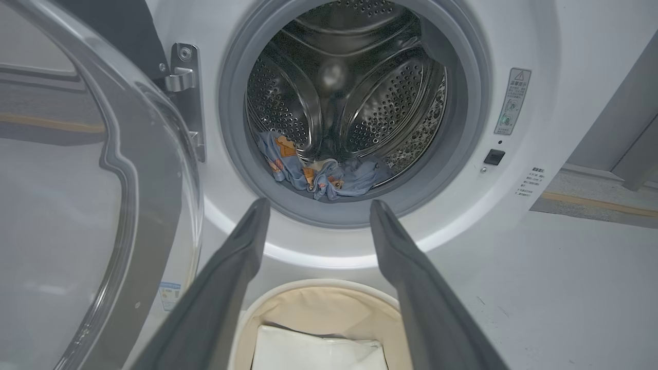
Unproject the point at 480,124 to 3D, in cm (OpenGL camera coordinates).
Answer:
(19.6, 6.9, -31.9)

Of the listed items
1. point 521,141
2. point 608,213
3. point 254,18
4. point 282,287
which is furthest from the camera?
point 608,213

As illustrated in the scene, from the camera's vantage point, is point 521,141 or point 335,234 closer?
point 521,141

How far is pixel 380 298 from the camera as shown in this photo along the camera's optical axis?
442 millimetres

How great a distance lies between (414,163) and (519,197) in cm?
16.0

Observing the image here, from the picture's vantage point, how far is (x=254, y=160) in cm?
34.6

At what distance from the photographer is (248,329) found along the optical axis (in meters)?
0.373

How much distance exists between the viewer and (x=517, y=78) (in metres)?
0.290

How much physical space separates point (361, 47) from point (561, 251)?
3.827 feet

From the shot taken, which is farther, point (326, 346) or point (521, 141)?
point (326, 346)

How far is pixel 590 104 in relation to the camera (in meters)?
0.293

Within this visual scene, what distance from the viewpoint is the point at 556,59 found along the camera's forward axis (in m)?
0.265

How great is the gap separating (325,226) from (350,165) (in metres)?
0.147

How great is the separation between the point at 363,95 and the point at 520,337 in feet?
2.538

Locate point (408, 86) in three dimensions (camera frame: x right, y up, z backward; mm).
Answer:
(210, 239, -649)

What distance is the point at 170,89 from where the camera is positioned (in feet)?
0.821

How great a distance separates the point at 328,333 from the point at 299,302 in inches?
4.16

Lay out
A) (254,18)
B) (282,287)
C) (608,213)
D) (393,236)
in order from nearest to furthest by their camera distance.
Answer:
(393,236) → (254,18) → (282,287) → (608,213)

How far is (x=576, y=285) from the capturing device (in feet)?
2.797

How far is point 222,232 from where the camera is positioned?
37.9cm

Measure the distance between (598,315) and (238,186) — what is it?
3.798 ft

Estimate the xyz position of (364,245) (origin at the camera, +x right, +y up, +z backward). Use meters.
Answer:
(0.064, -0.117, -0.436)

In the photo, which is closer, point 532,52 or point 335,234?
point 532,52
